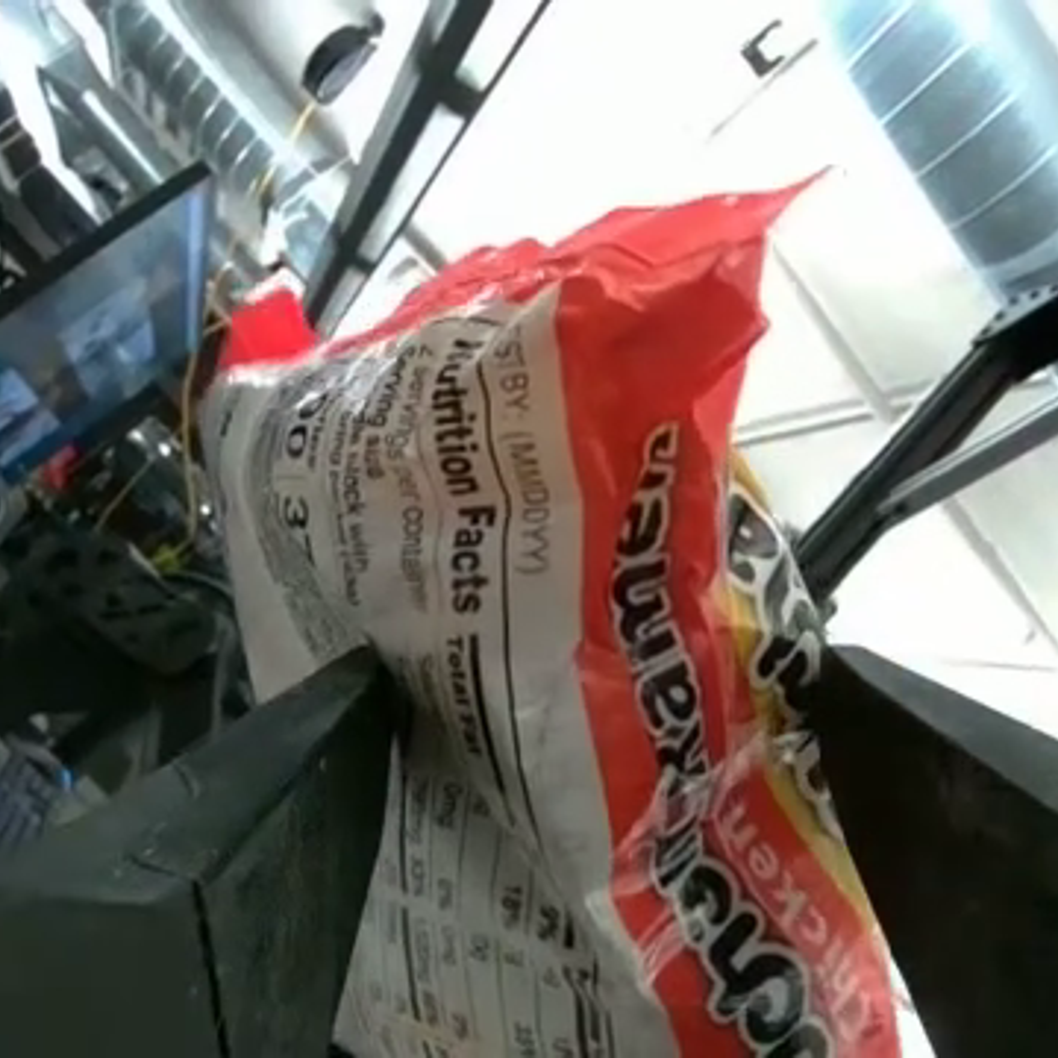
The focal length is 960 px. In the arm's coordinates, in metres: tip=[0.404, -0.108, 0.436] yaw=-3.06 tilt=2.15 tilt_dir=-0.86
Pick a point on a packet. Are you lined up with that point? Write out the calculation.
Packet: pixel (545, 559)
Where the gripper would land, going straight down: (495, 832)
Gap right in the image ≈ -0.011 m, after correcting for the viewing angle (in raw pixels, the point is right of the landing spot)
Gap up in the image ≈ -0.022 m, after correcting for the viewing angle (in raw pixels, the point is above the landing spot)
Image right, in the arm's axes = (cos(yaw), sin(yaw)) = (cos(-3.06), sin(-3.06)) = (-0.997, -0.082)
Image up, in the arm's axes = (-sin(yaw), cos(yaw)) = (0.082, -0.997)
Move = gap right * image right + gap up * image up = -0.011 * (-0.997, -0.082) + (-0.022) * (0.082, -0.997) = (0.009, 0.023) m
Target = tip + move = (0.404, -0.108) + (0.009, 0.023) = (0.413, -0.085) m
Distance to move = sqrt(0.009^2 + 0.023^2) = 0.025 m
Lined up (within 0.02 m)? 0.025 >= 0.02, so no
